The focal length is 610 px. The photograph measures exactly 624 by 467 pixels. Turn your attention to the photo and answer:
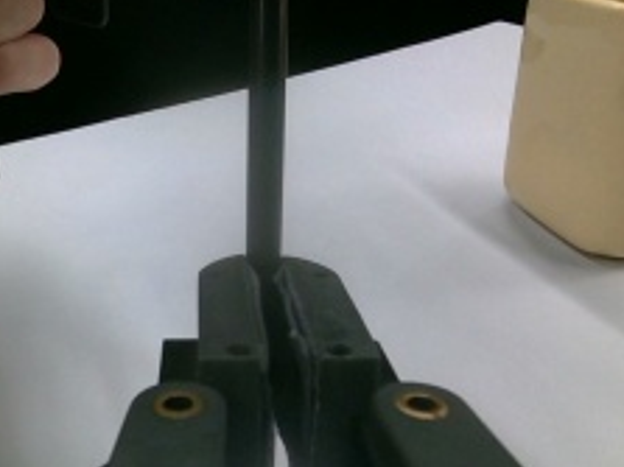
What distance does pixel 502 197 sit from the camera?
0.35 metres

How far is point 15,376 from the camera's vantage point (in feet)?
0.82

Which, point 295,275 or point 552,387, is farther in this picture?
point 552,387

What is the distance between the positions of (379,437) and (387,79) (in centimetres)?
47.0

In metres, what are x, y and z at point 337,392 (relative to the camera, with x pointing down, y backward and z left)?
(0.020, -0.078, -0.003)

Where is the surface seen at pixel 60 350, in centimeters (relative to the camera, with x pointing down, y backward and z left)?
(5.4, -26.3, 11.6)

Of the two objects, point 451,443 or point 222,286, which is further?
point 222,286

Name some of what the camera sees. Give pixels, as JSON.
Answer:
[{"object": "brush handle", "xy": [264, 146]}]

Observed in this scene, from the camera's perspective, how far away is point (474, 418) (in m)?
0.07

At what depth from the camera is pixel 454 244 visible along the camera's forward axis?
31.7cm

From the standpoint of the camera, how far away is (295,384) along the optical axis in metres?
0.09

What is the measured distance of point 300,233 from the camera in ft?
1.09

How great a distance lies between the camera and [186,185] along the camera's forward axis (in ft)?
1.27

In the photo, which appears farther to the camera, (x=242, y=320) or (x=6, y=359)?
(x=6, y=359)

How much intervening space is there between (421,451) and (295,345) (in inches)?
1.03

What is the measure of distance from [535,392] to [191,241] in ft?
0.61

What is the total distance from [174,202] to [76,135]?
15.7 centimetres

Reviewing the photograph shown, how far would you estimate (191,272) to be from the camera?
1.013 feet
